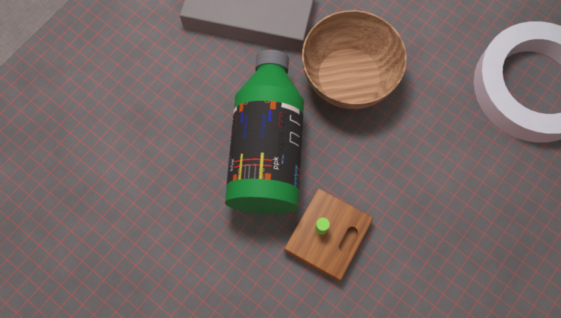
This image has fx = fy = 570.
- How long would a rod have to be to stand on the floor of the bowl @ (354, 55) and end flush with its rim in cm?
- 4.0 cm.
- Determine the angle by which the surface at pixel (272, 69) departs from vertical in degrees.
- 57°.
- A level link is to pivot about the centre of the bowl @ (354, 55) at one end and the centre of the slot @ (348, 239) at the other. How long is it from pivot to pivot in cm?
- 15.8 cm.
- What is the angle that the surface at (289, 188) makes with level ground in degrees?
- 48°.
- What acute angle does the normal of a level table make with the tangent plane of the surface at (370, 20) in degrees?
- 8°.
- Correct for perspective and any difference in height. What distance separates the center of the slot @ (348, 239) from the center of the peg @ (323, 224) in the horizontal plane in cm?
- 2.5 cm.
